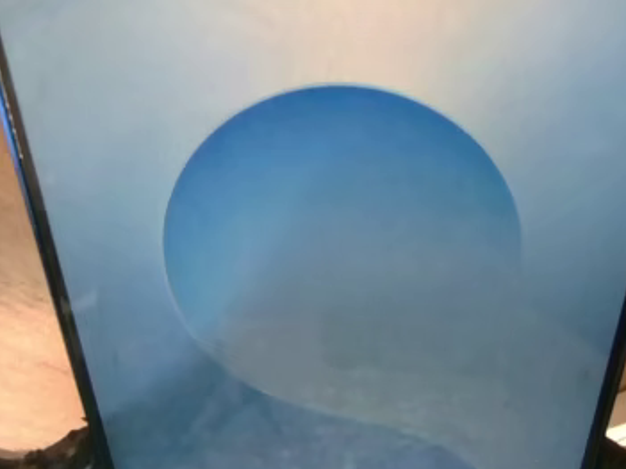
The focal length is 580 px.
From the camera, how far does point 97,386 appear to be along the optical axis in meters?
0.082

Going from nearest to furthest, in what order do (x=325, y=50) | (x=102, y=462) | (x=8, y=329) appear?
1. (x=325, y=50)
2. (x=102, y=462)
3. (x=8, y=329)

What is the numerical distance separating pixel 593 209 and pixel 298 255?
35 mm

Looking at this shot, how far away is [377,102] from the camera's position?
2.43 inches

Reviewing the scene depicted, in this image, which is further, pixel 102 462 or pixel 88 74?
pixel 102 462

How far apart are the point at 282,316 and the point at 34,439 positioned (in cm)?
39.1

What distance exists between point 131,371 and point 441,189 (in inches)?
1.92

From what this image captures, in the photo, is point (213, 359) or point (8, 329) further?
point (8, 329)

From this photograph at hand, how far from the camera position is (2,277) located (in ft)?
0.902

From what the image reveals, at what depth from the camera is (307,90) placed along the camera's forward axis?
62mm

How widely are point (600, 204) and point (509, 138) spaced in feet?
0.045

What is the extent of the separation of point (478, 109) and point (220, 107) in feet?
0.091

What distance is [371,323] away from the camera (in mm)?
73

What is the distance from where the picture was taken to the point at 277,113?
0.064 metres

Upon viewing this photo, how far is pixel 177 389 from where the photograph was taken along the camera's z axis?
0.081 m

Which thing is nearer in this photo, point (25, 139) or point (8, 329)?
point (25, 139)

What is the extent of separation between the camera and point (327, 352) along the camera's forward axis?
0.076 metres

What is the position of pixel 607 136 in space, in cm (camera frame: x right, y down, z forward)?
(3.2, -1.1, 6.0)

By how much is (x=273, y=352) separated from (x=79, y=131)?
0.117ft

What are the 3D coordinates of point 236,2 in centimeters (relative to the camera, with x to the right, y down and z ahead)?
(-0.8, -2.3, 6.0)

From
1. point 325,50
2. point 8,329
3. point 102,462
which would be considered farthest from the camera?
point 8,329

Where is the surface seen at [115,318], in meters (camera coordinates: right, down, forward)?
(-0.026, 0.011, 0.077)

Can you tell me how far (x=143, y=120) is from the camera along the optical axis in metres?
0.066
